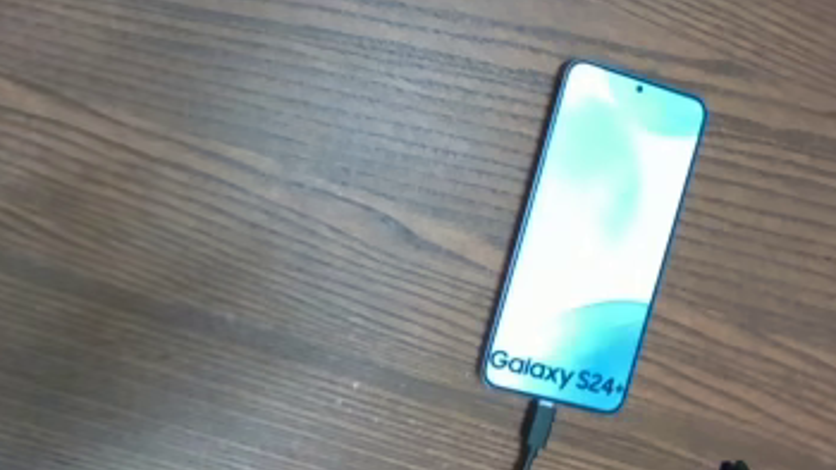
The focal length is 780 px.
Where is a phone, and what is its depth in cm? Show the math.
Position in the image: (624, 122)
Opposite edges: (547, 400), (639, 78)
Size in the image = √((639 - 547)² + (400 - 78)²) = 335 px
Actual size ≈ 15.7 cm
Distance = focal length · actual size / size in the image = 780 · 15.7 / 335 = 36.6 cm
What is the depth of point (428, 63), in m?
0.350
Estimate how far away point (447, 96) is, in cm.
35.3
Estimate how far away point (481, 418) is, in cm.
37.0
